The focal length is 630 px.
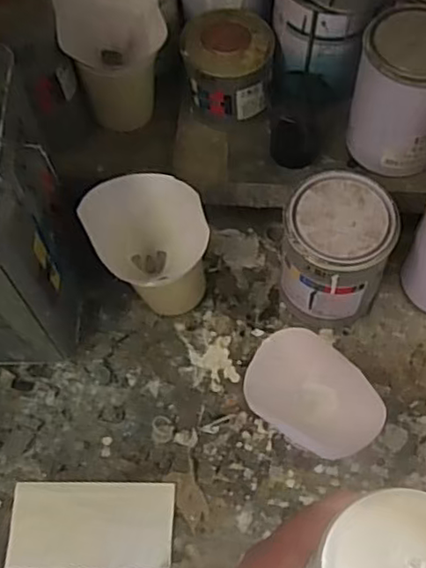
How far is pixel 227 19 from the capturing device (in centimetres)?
70.4

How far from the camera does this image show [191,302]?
0.686 metres

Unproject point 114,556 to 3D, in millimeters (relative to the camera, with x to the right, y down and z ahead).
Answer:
(-91, 255, 573)

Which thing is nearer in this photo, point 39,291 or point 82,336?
point 39,291

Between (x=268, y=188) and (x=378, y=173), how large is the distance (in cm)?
12.7

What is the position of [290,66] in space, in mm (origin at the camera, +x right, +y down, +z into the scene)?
(88, -235, 717)

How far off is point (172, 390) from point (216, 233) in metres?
0.195

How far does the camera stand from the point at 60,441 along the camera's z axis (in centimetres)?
63.6

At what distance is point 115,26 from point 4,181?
308 mm

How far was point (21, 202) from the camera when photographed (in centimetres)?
53.0

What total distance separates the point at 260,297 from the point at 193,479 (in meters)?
0.213

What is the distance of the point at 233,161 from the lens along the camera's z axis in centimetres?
72.7

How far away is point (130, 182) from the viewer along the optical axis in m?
0.641

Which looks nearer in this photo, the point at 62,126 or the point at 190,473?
the point at 190,473

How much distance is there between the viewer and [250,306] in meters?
0.694

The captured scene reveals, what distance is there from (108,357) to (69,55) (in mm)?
307

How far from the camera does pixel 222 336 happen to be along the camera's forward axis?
68.1 cm

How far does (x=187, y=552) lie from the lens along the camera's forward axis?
57.4 cm

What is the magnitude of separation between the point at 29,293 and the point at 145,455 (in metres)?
0.196

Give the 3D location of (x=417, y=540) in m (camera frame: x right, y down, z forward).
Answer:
(0.119, 0.149, 0.339)
